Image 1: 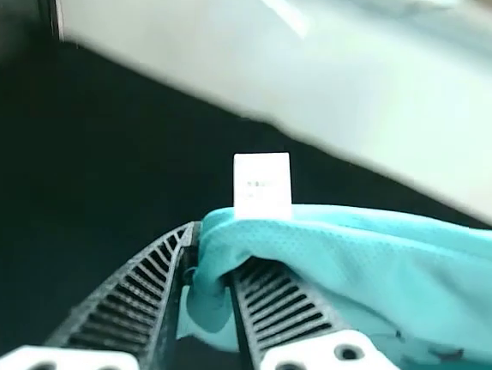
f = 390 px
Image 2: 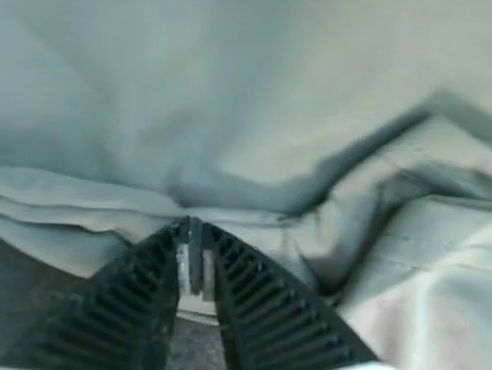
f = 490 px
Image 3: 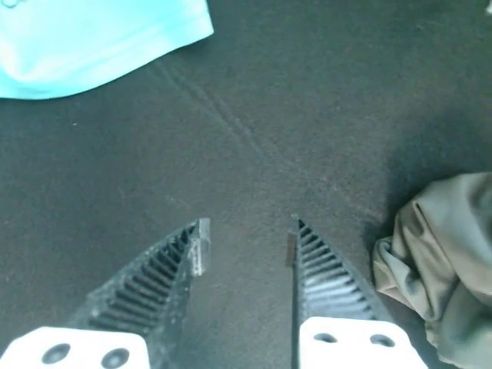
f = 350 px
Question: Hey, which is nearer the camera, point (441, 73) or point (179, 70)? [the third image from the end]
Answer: point (441, 73)

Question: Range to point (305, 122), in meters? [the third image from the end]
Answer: 0.626

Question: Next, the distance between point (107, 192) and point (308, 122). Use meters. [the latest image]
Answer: 0.168

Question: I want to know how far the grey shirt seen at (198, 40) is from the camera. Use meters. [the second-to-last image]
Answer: 0.127

